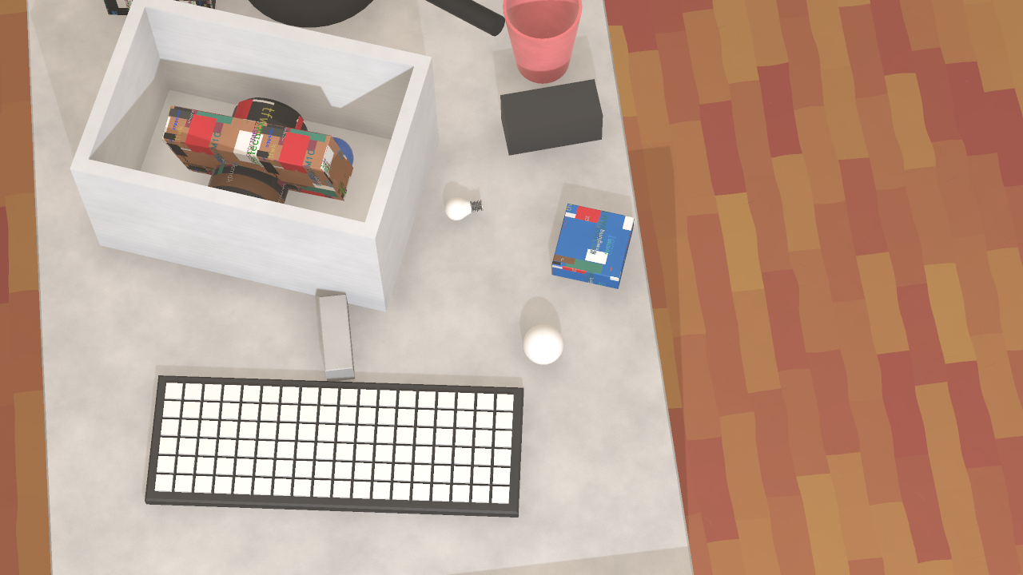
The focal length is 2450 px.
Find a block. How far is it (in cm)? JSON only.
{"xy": [551, 116], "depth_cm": 246.4}
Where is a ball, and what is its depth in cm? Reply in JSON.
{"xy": [543, 344], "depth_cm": 237.6}
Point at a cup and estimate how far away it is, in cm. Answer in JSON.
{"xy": [542, 36], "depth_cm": 255.5}
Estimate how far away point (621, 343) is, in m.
2.417
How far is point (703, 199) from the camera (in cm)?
322.3
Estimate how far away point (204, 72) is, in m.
2.482
